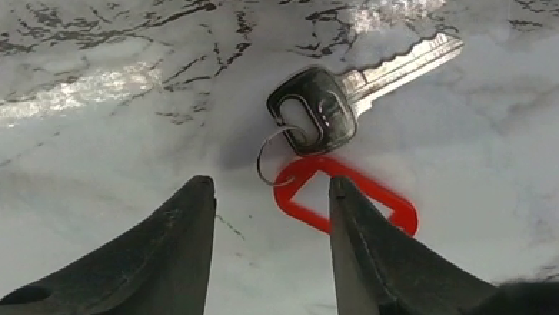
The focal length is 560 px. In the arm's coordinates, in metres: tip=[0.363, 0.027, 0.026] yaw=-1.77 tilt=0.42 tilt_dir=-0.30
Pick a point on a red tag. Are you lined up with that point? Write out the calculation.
Red tag: pixel (296, 172)
Going straight down, the gripper lands at: (269, 164)
Offset right in the image ≈ 0.008 m
Offset up in the image ≈ -0.003 m
Image right, in the arm's axes = (cos(yaw), sin(yaw)) = (cos(-1.77), sin(-1.77)) = (-0.198, -0.980)
Image up, in the arm's axes = (-sin(yaw), cos(yaw)) = (0.980, -0.198)
Move = offset right × image right + offset up × image up = 0.008 × (-0.198, -0.980) + (-0.003) × (0.980, -0.198) = (-0.005, -0.007) m
Target = tip + move = (0.363, 0.027) + (-0.005, -0.007) = (0.358, 0.020) m
Distance to move = √((-0.005)² + (-0.007)²) = 0.009 m
Lined up (within 0.02 m)? 0.009 < 0.02, so yes
